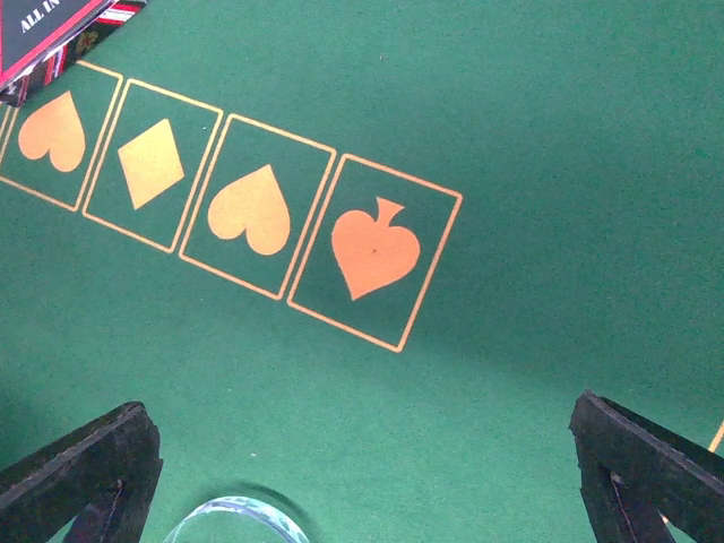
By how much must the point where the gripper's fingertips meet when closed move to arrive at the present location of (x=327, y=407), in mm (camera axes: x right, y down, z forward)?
(-13, 13, 55)

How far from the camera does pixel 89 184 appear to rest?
170 millimetres

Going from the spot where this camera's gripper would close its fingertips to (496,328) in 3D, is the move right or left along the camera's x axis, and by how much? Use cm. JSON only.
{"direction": "right", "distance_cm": 4.1}

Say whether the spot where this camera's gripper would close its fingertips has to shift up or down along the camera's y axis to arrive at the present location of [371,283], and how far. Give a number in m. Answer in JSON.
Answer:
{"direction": "up", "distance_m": 0.030}

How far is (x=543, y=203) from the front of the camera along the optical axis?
0.138 m

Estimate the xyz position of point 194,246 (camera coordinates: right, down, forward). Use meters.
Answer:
(-0.062, -0.010, 0.161)

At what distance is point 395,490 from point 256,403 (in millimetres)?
56

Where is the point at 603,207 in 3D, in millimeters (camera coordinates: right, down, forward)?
(73, -20, 134)

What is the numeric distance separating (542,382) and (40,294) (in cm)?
19.0

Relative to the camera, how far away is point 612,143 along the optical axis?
0.440 feet

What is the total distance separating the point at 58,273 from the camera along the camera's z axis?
0.172 m

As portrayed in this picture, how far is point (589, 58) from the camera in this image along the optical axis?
13.5cm

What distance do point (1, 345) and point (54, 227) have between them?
0.176 ft

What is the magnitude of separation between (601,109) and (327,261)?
0.099m

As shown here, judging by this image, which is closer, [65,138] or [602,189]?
[602,189]

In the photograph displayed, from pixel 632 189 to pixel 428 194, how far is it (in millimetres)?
62

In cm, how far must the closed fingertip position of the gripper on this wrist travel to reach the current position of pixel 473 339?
5.9

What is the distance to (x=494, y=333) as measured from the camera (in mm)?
140

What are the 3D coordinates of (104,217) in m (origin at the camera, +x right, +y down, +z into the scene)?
(-0.099, -0.021, 0.168)

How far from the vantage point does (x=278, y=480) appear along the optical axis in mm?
154

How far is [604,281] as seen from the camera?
134mm

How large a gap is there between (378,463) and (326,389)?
1.17 inches

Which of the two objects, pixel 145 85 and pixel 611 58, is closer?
pixel 611 58

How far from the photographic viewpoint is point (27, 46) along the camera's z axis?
0.537 feet

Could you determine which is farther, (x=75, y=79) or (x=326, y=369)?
(x=75, y=79)
